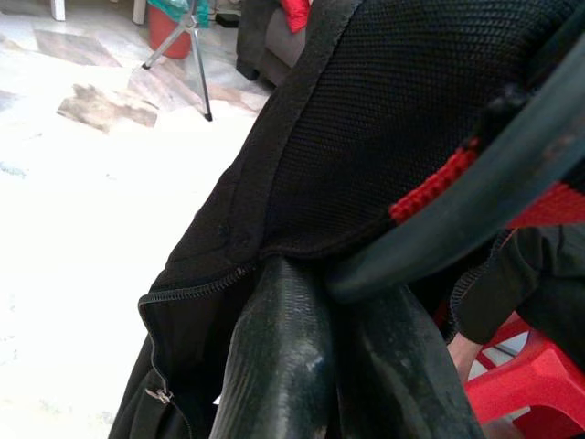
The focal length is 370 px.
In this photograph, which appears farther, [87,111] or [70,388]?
[87,111]

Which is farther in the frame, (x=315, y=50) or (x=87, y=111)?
(x=87, y=111)

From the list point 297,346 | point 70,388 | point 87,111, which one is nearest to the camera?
point 297,346

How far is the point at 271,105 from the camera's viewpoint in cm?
8.5

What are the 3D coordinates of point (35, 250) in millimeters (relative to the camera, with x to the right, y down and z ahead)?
(-572, 71, 802)

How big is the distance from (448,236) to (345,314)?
0.88 inches

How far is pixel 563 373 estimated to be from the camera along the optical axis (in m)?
0.628

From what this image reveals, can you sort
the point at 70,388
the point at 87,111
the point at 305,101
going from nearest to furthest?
the point at 305,101 < the point at 70,388 < the point at 87,111

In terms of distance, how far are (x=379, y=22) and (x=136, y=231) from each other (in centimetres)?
97.4

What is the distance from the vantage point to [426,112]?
6.4 centimetres

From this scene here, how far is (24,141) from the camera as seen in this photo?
974mm

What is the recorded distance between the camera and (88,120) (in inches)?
44.22

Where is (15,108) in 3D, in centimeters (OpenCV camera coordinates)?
(-79.0, -31.0, 103.4)

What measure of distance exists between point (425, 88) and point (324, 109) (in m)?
0.019

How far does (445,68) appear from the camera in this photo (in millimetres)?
61

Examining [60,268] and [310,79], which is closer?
[310,79]

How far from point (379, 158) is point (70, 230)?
971 millimetres

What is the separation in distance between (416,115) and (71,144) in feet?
3.889

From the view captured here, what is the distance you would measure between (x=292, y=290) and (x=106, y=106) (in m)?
1.350

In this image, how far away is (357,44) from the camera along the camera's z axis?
6.9 cm

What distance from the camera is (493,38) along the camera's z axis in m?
0.058

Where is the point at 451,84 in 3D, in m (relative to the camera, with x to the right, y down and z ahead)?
(0.026, -0.022, 0.062)

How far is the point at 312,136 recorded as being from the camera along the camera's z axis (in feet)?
0.244
